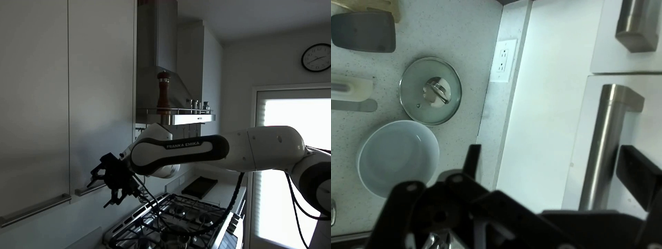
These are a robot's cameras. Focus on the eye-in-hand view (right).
### If I'm looking through this camera, how far away is the spot at (400,33), in m? Use a full sentence.
The estimated depth of the spot at (400,33) from the camera is 0.579 m.

### How far is the spot at (400,33) located from the spot at (534,114), in m? Use a full sentence.
The distance of the spot at (400,33) from the spot at (534,114) is about 0.368 m.

### Can you tell how far the spot at (437,39) is from the camera, in m? Use a full sentence.
From the viewpoint of this photo, the spot at (437,39) is 0.641 m away.

### 1 m — is the spot at (534,114) closer than that to the camera? (yes/no)
Yes.

### Depth to the spot at (478,83), please. Use m. Use a full sentence.
Measured from the camera, the spot at (478,83) is 0.744 m away.

